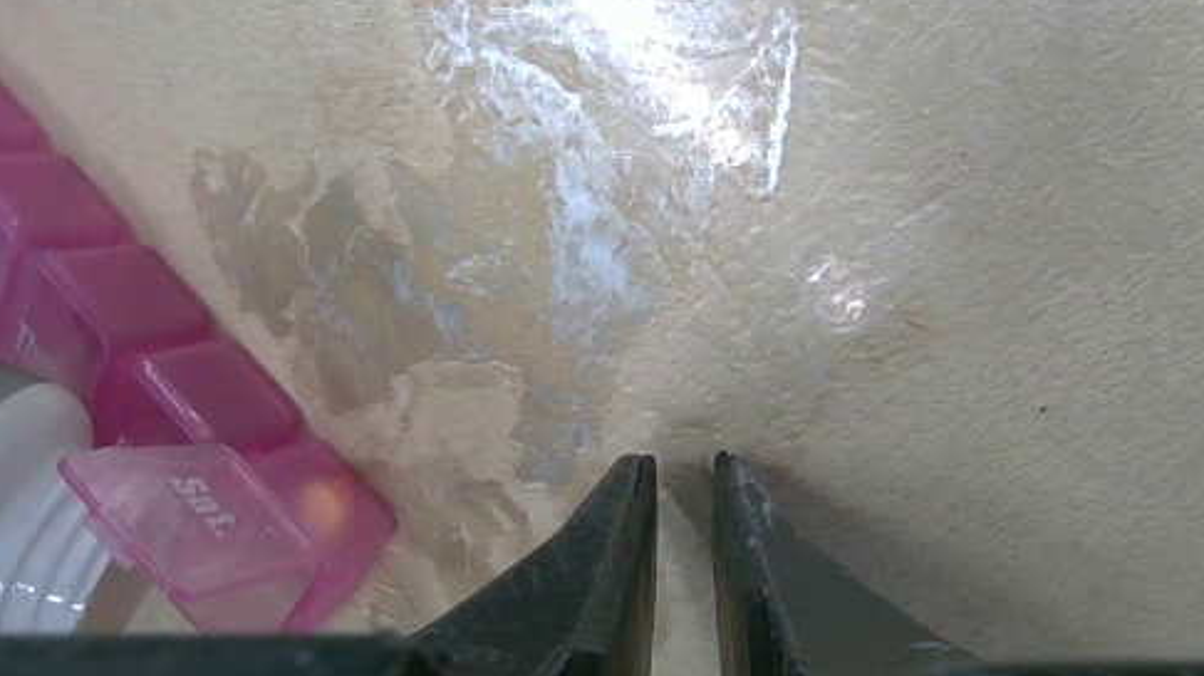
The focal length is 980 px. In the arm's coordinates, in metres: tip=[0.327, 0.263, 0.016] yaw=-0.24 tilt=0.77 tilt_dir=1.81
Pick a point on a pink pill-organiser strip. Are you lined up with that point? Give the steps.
Pink pill-organiser strip: pixel (221, 498)
Where the gripper would land if it went straight down: (697, 465)
Error right in the picture ≈ -0.071 m
Error up in the picture ≈ -0.007 m
Picture right, in the arm's axes = (cos(yaw), sin(yaw)) = (cos(-0.24), sin(-0.24)) = (0.971, -0.238)
Picture up, in the arm's axes = (-sin(yaw), cos(yaw)) = (0.238, 0.971)
Move = error right × picture right + error up × picture up = -0.071 × (0.971, -0.238) + (-0.007) × (0.238, 0.971) = (-0.071, 0.010) m
New position = tip + move = (0.327, 0.263) + (-0.071, 0.010) = (0.256, 0.273) m
Length of the move = √((-0.071)² + 0.010²) = 0.072 m
Lined up (within 0.02 m)? 0.072 ≥ 0.02, so no
